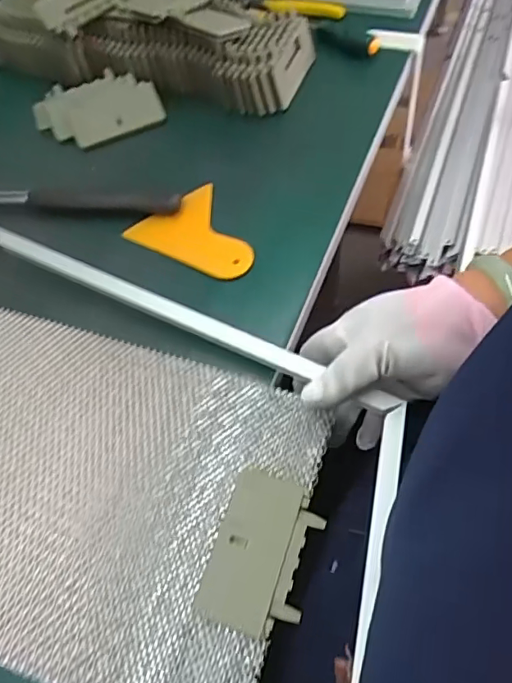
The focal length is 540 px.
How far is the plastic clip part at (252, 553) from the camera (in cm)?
31.6
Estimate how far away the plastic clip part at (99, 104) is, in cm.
51.1
